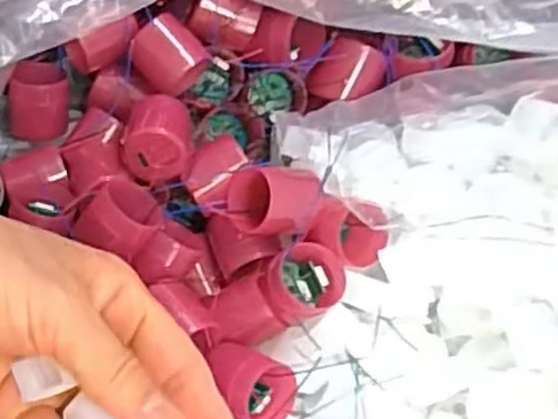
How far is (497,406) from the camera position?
378 mm

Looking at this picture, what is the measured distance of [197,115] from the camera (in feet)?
1.338

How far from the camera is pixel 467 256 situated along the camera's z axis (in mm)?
373

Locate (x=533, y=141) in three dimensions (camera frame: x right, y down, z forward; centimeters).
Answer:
(10.1, -2.9, 38.8)

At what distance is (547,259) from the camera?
37.3cm

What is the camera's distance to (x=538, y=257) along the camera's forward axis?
373 millimetres

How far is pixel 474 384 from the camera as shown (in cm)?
38.1

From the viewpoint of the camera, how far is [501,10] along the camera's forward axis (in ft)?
1.073

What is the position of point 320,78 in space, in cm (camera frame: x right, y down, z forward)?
(1.6, -6.4, 41.4)

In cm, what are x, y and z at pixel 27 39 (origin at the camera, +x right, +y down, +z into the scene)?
(-8.6, -5.9, 26.3)

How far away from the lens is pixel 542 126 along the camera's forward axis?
0.390 metres

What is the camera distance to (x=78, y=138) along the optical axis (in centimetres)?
37.2
